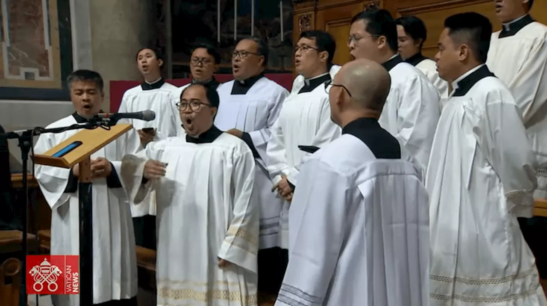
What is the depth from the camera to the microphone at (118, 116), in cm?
279.1
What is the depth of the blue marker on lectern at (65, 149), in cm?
306.6
